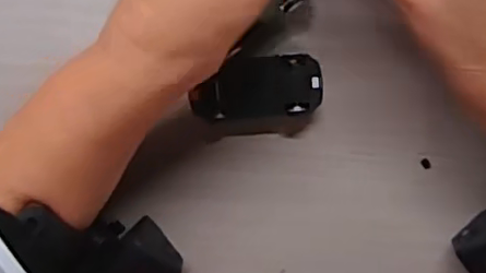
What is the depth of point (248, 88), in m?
0.315
